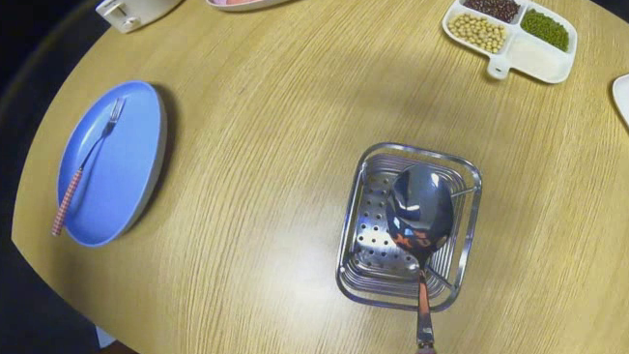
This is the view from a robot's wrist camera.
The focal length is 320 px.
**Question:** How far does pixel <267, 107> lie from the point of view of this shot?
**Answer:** It's 31.1 cm away.

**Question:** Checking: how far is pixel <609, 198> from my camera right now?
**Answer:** Somewhere near 22.5 cm.

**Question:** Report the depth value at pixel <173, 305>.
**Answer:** Around 28.8 cm.

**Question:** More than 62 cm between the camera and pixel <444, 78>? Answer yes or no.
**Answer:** no

